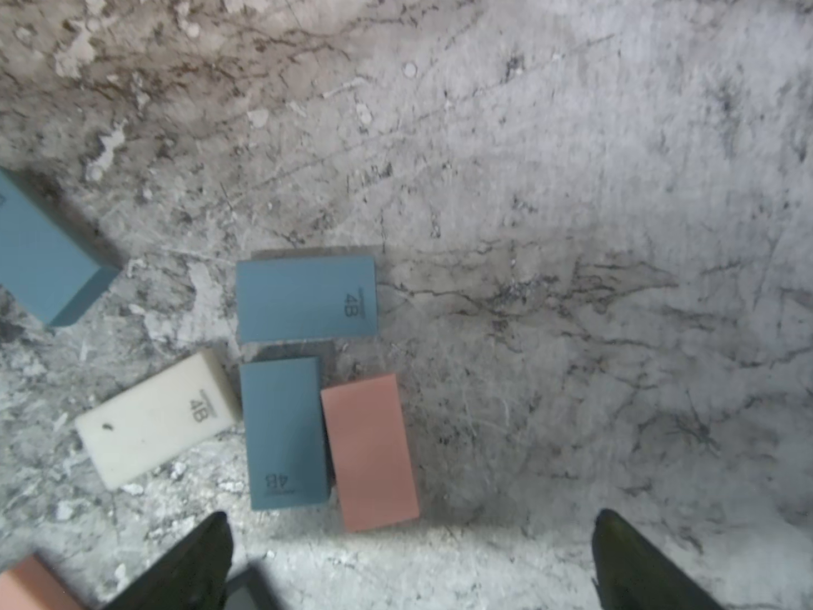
How deep is the pink eraser located at column 363, row 406 relative to the fingertips, in the gripper's pointing direction?
A: 3.6 centimetres B: 1.6 centimetres C: 7.8 centimetres D: 0.8 centimetres
A

gripper axis vs the pink eraser located at column 363, row 406: inside 4.7 centimetres?
A: Yes B: No
A

From where the fingers are now, what move reaches the blue eraser located at column 7, row 228? Give all three directions.
A: left 12.9 centimetres, down 6.1 centimetres and forward 5.4 centimetres B: left 12.9 centimetres, up 6.1 centimetres and forward 5.4 centimetres C: right 12.9 centimetres, down 6.1 centimetres and forward 5.4 centimetres D: right 12.9 centimetres, up 6.1 centimetres and forward 5.4 centimetres
B

From the fingertips, how far forward (along the gripper axis) is the white eraser located at column 178, row 408?
A: 3.3 centimetres B: 7.1 centimetres C: 4.8 centimetres D: 10.4 centimetres
A

What direction, left or right, puts the gripper in line with the white eraser located at column 178, row 408?
A: right B: left
B

Am I supposed to move up or down in my camera frame to point at the white eraser located at column 178, row 408?
A: down B: up
B

